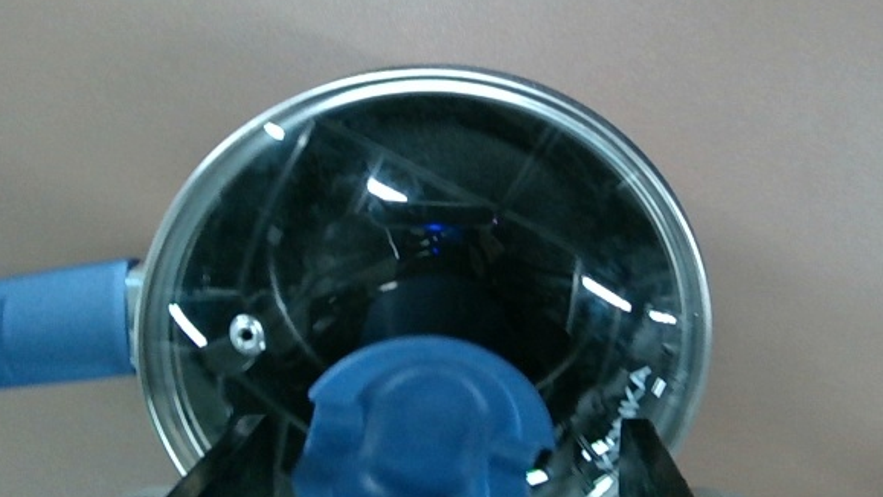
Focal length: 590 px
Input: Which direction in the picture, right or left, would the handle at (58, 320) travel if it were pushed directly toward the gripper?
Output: right
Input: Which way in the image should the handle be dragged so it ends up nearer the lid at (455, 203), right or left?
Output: right
